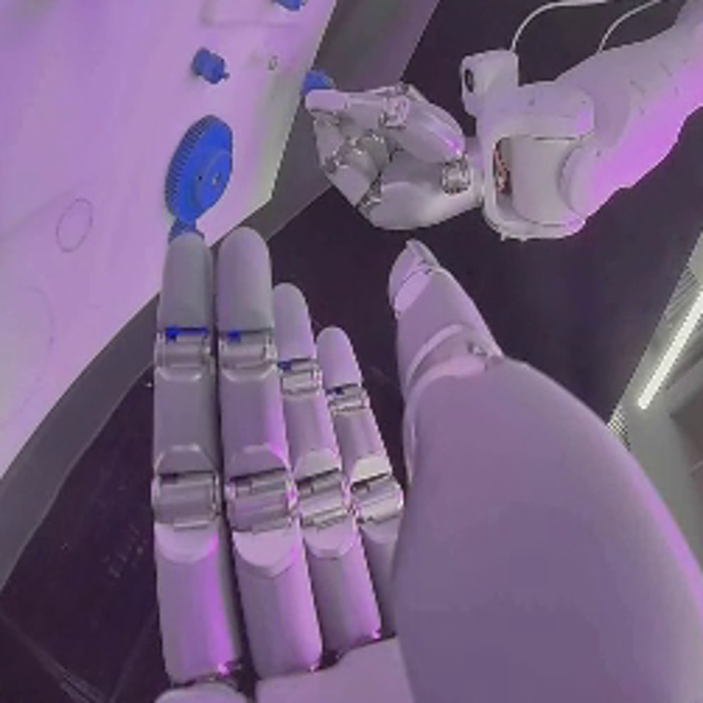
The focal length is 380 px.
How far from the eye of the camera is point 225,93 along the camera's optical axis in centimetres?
24.7

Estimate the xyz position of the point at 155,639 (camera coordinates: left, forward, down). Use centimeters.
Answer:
(39.8, 60.0, 41.1)

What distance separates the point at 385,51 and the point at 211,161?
396 mm

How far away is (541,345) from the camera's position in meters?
1.145

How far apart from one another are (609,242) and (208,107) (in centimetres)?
122.5

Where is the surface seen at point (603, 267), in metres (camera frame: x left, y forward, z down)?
(-0.814, 1.051, -0.248)

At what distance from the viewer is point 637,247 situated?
1.017 metres

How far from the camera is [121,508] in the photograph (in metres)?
0.682

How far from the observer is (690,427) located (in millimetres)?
2009

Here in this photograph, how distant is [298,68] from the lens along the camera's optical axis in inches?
12.65

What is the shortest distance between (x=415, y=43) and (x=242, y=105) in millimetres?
511

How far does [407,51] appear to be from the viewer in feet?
2.030

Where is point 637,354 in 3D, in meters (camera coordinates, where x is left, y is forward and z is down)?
(-1.030, 1.111, -0.016)

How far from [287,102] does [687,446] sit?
3134 mm

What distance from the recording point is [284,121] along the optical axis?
36.2 cm

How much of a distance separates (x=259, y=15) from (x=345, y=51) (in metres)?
0.210

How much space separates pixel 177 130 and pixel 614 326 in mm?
1350

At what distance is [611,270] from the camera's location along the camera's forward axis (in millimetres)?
1050
